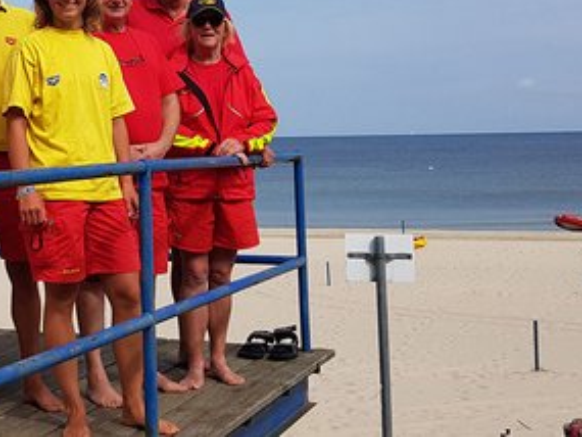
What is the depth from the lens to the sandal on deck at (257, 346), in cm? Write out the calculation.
Opposite edges: (236, 355), (273, 333)
Real size across the view ≈ 22.4 cm
Size in the image = sqrt((273 - 236)^2 + (355 - 333)^2) = 43 px
Focal length ≈ 960 px
Distance from the camera = focal length * real size / size in the image = 960 * 22.4 / 43 = 500.1 cm
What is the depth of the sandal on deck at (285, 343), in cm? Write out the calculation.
Opposite edges: (283, 326), (283, 361)
Real size across the view ≈ 18.1 cm
Size in the image = 361 - 326 = 35 px
Distance from the camera = focal length * real size / size in the image = 960 * 18.1 / 35 = 496.5 cm
